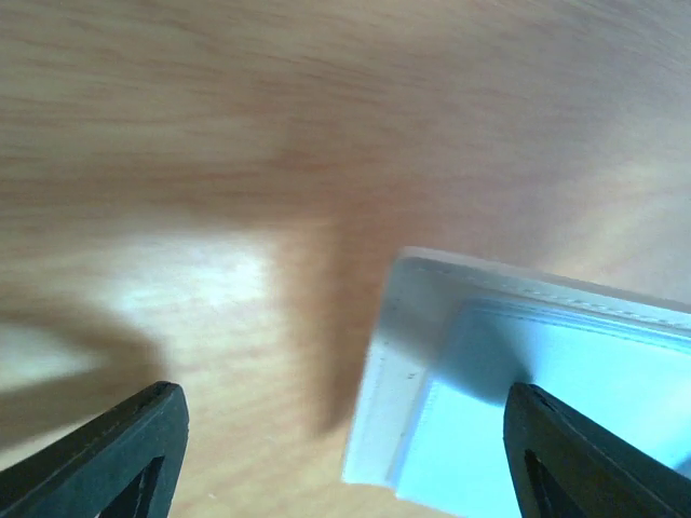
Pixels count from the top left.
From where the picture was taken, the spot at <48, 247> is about 7 centimetres away.
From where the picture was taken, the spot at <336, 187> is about 11 centimetres away.
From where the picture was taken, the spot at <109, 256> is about 8 centimetres away.
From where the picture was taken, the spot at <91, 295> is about 8 centimetres away.
